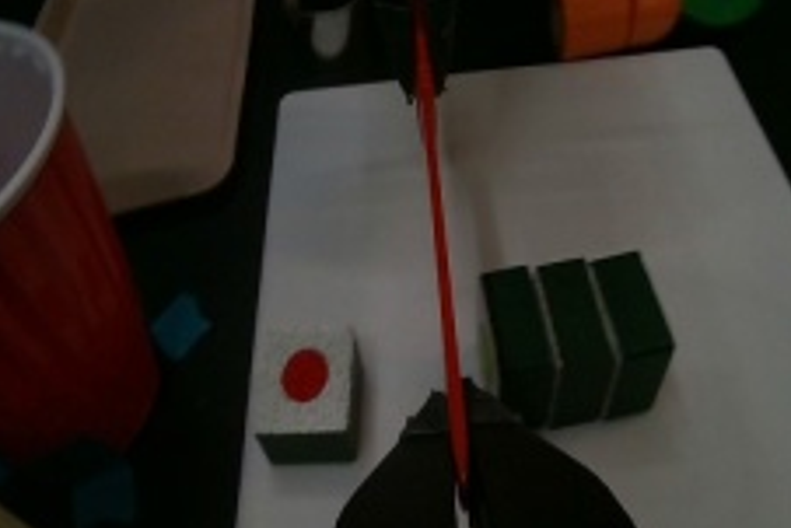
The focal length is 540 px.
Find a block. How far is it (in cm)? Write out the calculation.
Position in the image: (306, 389)
Opposite edges: (253, 396), (358, 396)
Span in the image = 358 - 253 = 105 px
Real span ≈ 4.0 cm
Depth = focal length × real span / span in the image = 540 × 4.0 / 105 = 20.6 cm
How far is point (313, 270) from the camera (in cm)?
25.6
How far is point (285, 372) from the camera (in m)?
0.208
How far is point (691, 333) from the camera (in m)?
0.231
